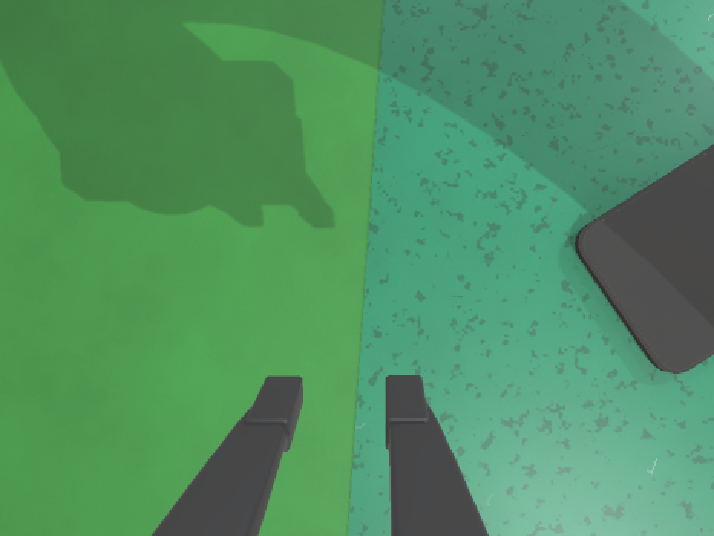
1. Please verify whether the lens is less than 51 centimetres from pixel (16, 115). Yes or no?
Yes
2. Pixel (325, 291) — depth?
About 24.0 centimetres
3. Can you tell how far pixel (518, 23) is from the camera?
About 23.8 centimetres
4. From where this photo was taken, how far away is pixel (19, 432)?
About 25.2 centimetres
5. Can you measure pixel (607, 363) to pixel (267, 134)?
About 19.1 centimetres
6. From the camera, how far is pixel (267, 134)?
About 24.9 centimetres
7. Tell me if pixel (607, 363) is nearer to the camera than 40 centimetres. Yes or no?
Yes
